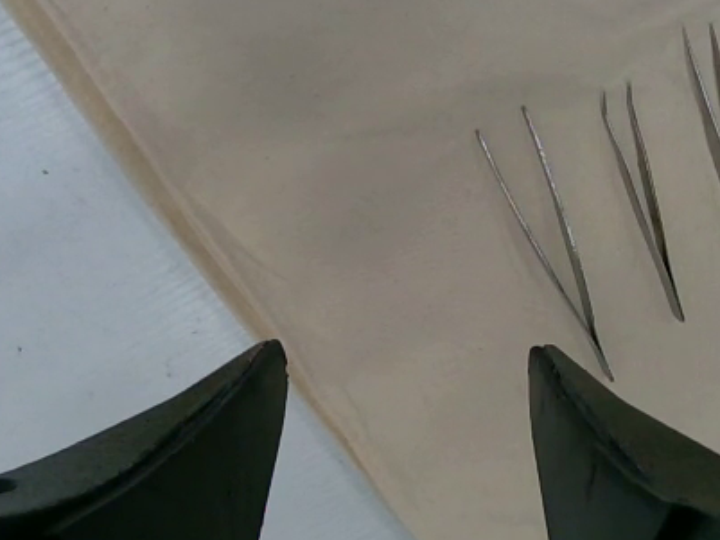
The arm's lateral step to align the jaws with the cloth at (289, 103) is 2.0 inches left.
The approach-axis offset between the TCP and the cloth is 5.3 inches.
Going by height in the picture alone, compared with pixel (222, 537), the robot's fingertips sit higher.
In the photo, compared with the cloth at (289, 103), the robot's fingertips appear lower.
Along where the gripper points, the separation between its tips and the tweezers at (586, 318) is 4.4 inches.
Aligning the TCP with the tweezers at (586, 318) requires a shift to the right.
